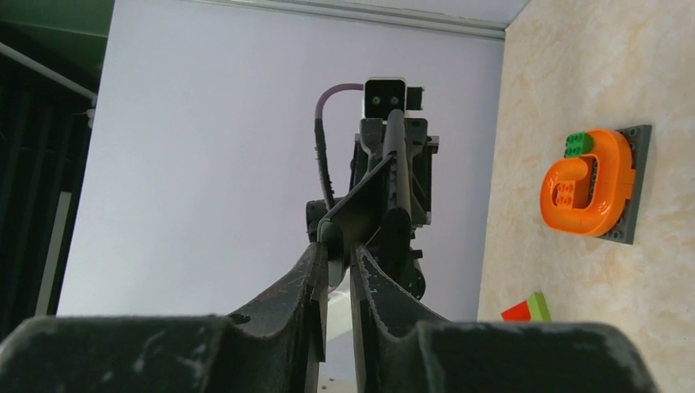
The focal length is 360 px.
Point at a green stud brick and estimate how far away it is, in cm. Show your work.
Position in the image: (580, 142)
Edges: (566, 146), (593, 142)
Span in the image = √((593 − 566)² + (146 − 142)²) = 27 px
Physical span ≈ 3.3 cm
Depth = focal length × physical span / span in the image = 360 × 3.3 / 27 = 44.0 cm
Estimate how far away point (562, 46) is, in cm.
55.3
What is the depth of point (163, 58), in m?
0.830
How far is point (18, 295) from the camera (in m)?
2.072
